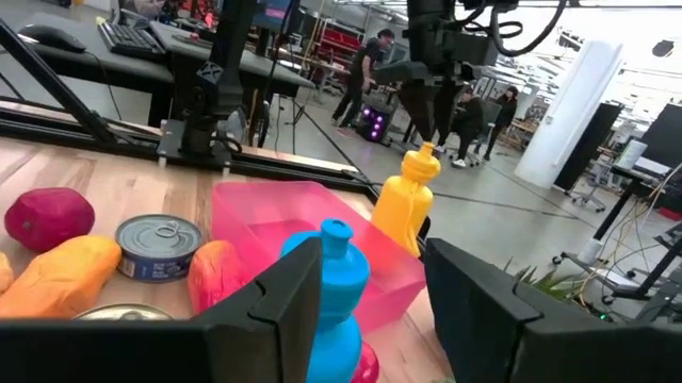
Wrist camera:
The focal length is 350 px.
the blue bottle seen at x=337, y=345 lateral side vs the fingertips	left
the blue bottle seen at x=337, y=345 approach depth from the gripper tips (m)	0.04
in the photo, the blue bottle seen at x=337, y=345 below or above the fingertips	below
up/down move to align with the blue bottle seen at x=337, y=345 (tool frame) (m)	0.08 down
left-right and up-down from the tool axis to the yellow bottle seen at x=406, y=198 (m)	0.07 right, 0.11 down
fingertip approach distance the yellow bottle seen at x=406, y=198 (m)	0.33
